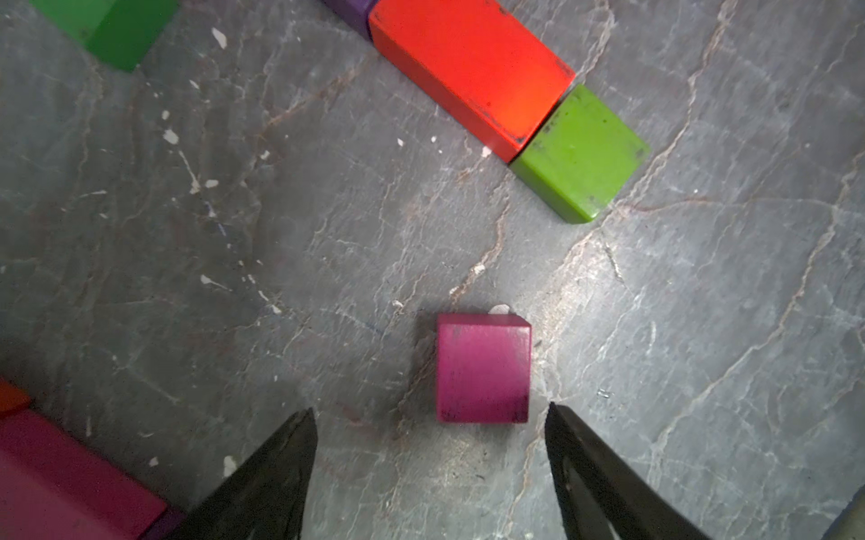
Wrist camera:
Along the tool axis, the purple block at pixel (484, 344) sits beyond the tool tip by 1.2 centimetres.
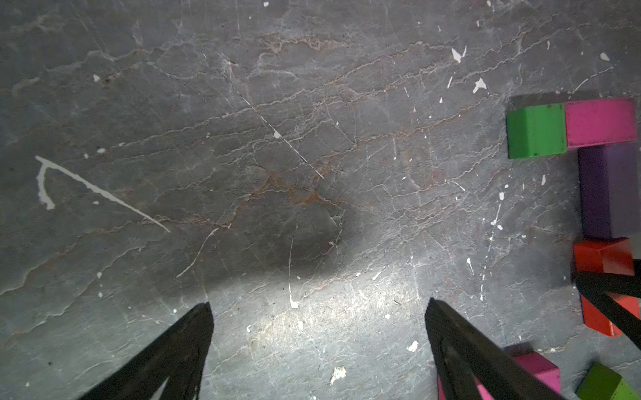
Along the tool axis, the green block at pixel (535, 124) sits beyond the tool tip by 8.2 centimetres.
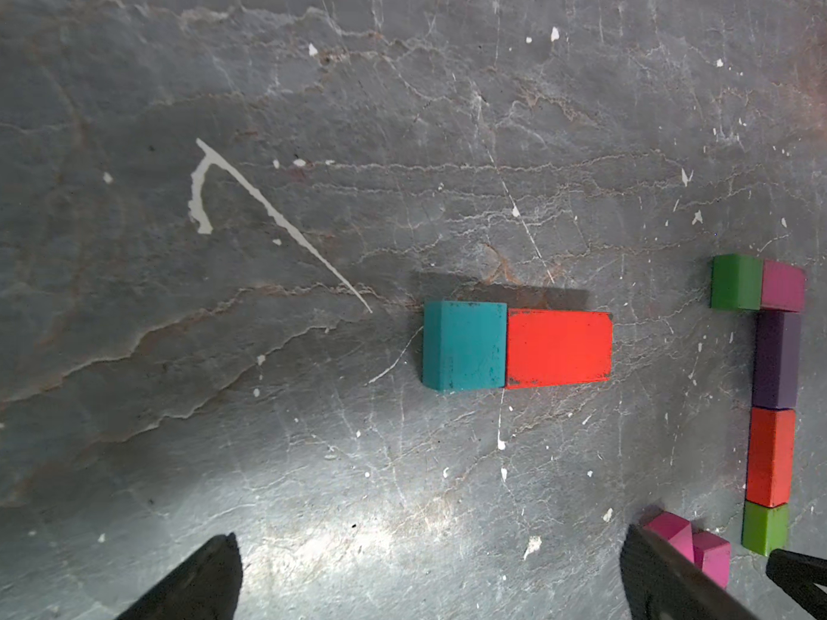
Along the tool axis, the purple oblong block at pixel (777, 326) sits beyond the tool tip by 17.6 centimetres.
